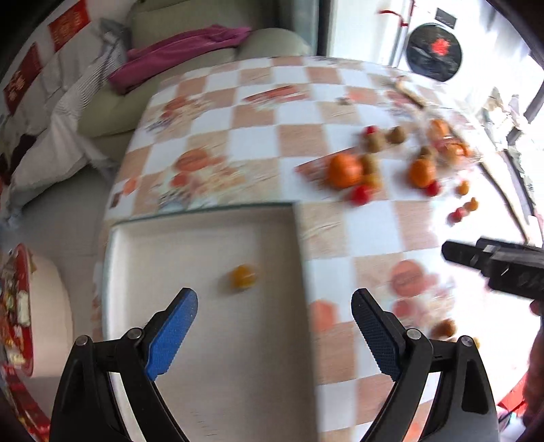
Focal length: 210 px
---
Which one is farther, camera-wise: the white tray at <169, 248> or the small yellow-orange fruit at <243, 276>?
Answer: The white tray.
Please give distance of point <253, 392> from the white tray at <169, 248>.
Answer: 173 mm.
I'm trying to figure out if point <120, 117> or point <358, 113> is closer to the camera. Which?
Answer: Point <358, 113>.
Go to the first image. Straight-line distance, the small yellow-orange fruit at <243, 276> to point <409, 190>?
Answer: 226 mm.
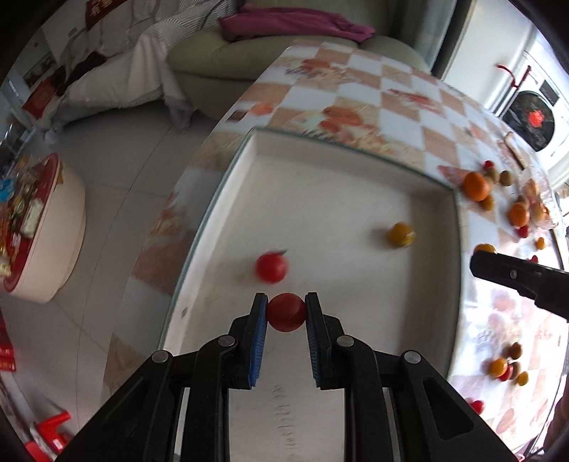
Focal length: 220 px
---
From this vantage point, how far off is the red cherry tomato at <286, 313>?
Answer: 108 mm.
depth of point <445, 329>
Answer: 133 mm.
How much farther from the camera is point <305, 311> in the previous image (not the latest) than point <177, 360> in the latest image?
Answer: 112 mm.
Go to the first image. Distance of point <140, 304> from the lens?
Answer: 187 mm.
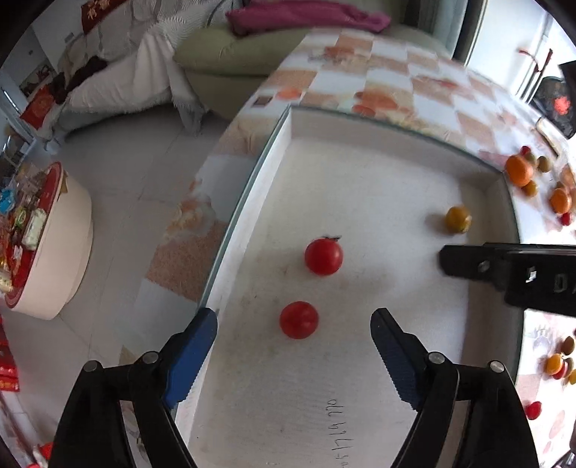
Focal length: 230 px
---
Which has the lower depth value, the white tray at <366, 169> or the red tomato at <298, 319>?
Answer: The red tomato.
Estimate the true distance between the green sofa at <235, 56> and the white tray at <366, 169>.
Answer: 714 mm.
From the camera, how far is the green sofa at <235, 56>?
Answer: 585 mm.
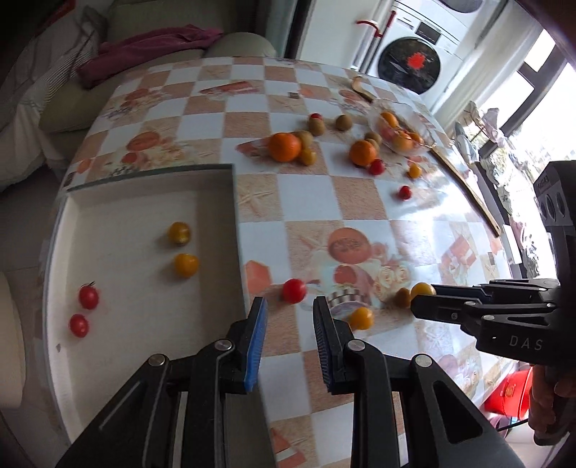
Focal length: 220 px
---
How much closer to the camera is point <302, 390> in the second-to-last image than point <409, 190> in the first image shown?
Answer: 111 mm.
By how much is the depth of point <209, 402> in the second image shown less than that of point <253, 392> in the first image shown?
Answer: 107 mm.
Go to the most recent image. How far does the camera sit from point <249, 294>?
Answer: 190 mm.
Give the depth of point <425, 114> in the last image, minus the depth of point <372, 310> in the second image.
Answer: 267 mm.
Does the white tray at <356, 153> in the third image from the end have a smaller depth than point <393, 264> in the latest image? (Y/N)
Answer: Y.
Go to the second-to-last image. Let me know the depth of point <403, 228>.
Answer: 154 mm.
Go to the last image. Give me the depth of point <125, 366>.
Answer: 133 mm.
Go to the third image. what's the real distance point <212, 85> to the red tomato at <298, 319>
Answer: 921 mm.
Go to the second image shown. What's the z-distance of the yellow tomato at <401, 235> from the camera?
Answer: 164 mm.
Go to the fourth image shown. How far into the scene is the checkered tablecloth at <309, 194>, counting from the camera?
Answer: 245 mm.
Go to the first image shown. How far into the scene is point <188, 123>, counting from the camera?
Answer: 284 mm.
